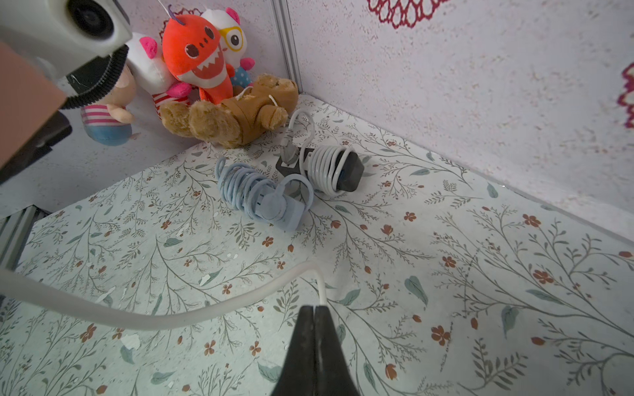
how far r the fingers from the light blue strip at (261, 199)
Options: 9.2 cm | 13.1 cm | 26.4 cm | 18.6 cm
26.4 cm

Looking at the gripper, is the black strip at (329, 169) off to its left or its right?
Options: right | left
right

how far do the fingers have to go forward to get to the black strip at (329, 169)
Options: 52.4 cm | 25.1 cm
25.1 cm

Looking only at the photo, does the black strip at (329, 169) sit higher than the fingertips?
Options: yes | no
yes

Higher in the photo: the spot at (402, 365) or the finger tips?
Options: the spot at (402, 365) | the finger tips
the finger tips

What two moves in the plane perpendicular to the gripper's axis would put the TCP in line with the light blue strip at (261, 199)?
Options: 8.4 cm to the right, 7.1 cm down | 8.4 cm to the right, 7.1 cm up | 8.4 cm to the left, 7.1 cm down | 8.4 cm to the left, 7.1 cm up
8.4 cm to the left, 7.1 cm down

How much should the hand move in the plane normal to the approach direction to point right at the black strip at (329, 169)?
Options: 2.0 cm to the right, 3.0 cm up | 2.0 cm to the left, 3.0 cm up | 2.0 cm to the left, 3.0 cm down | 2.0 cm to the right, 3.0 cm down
2.0 cm to the right, 3.0 cm down

